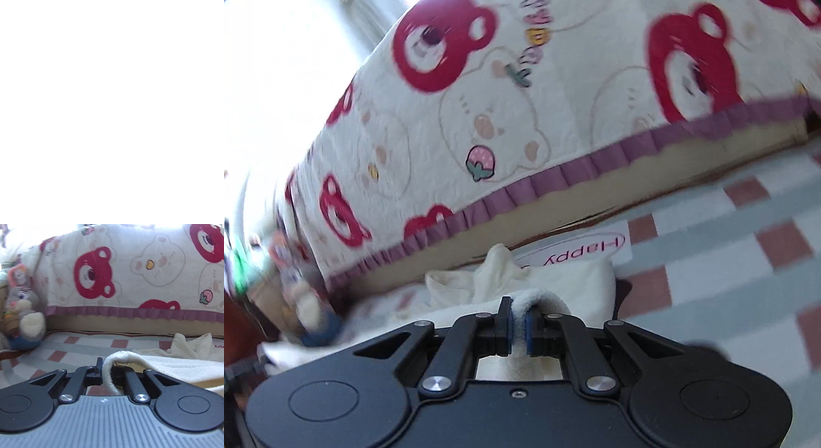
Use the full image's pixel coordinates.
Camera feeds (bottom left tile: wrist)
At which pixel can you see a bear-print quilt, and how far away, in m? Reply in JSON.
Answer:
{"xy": [136, 266], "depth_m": 0.469}

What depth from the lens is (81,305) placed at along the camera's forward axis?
622mm

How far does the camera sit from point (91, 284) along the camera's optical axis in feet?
1.825

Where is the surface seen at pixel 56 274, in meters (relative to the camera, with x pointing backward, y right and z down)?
(-0.565, -0.275, -0.313)

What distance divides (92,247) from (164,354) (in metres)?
0.531

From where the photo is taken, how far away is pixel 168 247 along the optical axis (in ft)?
1.292

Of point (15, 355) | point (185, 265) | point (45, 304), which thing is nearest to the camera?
point (185, 265)

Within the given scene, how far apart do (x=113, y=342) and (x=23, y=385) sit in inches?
20.97

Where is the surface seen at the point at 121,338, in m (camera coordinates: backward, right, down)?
(-0.605, 0.043, 0.014)

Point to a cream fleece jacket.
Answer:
(184,367)

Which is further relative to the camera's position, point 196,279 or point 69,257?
point 69,257

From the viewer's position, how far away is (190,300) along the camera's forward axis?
46.8 cm

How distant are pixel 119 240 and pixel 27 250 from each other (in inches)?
23.16

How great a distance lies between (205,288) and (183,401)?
0.564 m

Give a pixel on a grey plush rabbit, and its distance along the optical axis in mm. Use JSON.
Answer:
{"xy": [21, 309], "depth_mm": 490}

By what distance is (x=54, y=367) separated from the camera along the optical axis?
1.538ft

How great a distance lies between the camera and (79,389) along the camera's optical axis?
2.72 inches

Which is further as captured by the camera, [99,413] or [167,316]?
[167,316]

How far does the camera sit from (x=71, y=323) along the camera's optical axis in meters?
0.699

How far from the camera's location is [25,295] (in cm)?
53.4
